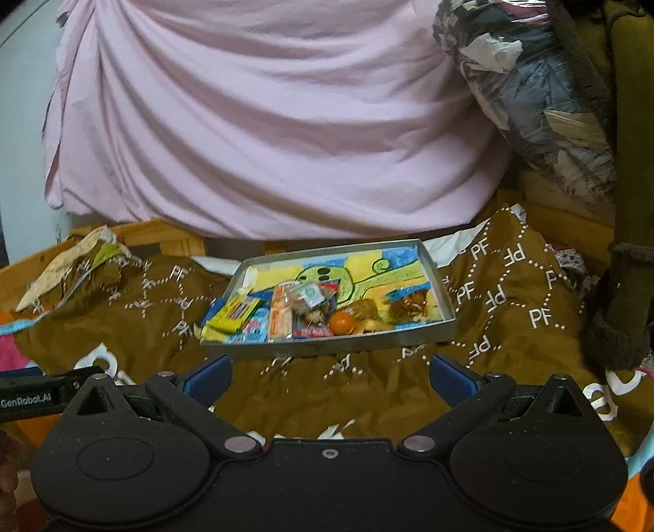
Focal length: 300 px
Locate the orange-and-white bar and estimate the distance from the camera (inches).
(x=281, y=317), 17.0 inches
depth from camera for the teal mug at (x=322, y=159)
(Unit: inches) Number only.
No teal mug visible
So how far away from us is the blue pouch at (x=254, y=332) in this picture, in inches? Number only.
17.0
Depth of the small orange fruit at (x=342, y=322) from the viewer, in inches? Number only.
15.3
